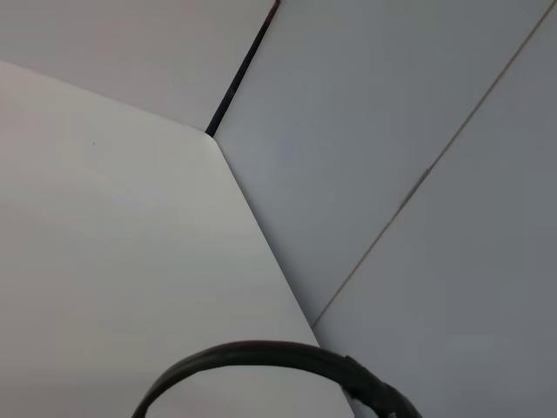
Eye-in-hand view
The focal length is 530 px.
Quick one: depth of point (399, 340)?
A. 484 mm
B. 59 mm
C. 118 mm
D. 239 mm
A

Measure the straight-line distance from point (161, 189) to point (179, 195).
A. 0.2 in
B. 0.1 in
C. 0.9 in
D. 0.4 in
C

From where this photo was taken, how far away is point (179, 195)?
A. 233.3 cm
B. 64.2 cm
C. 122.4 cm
B

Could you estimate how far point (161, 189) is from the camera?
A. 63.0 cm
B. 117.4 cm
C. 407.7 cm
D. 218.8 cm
A

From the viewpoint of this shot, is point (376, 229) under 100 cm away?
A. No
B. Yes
B

